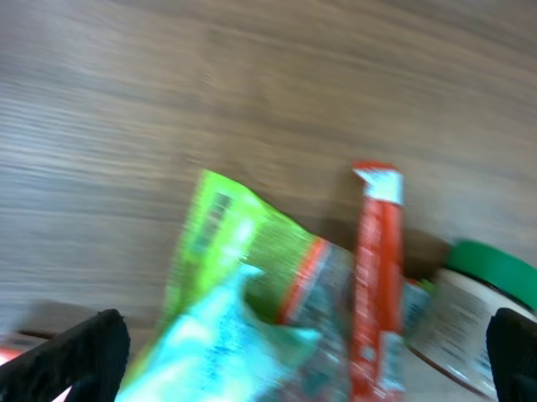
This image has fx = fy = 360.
Is the green packet less than 6 centimetres from where the fingers end? Return a boolean.
false

By how much should the gripper move forward to bring its tips level with the green lid? Round it.
12 centimetres

What's the lateral misalignment of the green lid relative to the jaws? Round it.
right: 11 centimetres

